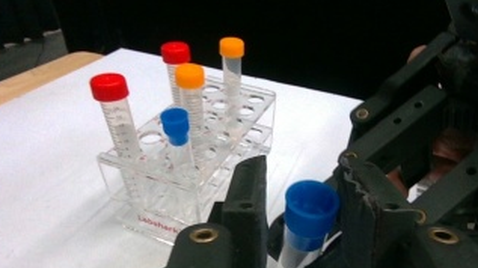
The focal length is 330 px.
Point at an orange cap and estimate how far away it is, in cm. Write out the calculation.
Position in the image: (189, 71)
Opposite edges: (175, 76), (204, 76)
Size in the image = 204 - 175 = 29 px
Physical size ≈ 2.0 cm
Depth = focal length × physical size / size in the image = 330 × 2.0 / 29 = 22.8 cm
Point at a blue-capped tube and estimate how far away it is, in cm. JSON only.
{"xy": [311, 197], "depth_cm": 10.3}
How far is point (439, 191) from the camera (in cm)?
10.2
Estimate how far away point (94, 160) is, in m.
0.336
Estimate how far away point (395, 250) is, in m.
0.072
